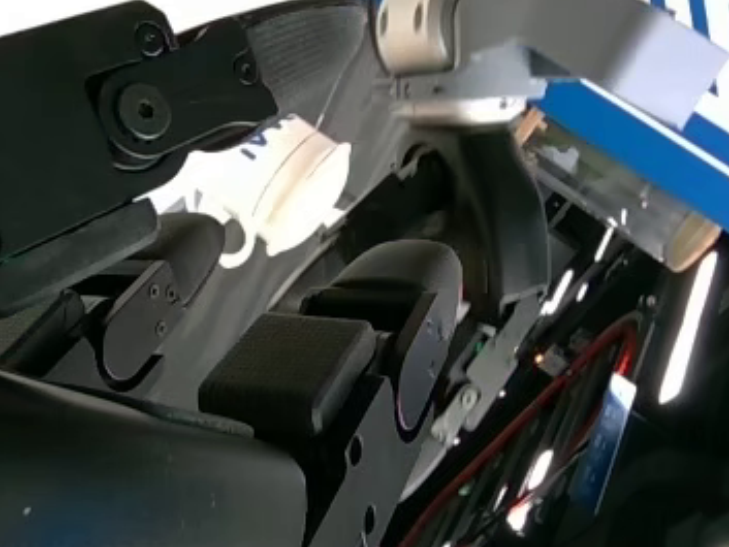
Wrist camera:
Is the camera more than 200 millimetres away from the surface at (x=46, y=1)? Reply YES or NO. YES.
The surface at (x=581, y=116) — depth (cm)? Around 120.2 centimetres.
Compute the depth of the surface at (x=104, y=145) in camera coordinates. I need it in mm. Close to 83 millimetres.
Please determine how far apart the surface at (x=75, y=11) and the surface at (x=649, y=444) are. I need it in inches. ~176.0 inches
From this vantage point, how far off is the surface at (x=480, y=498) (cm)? Roughly 503.4 centimetres.
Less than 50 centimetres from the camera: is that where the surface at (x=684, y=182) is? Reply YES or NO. NO.
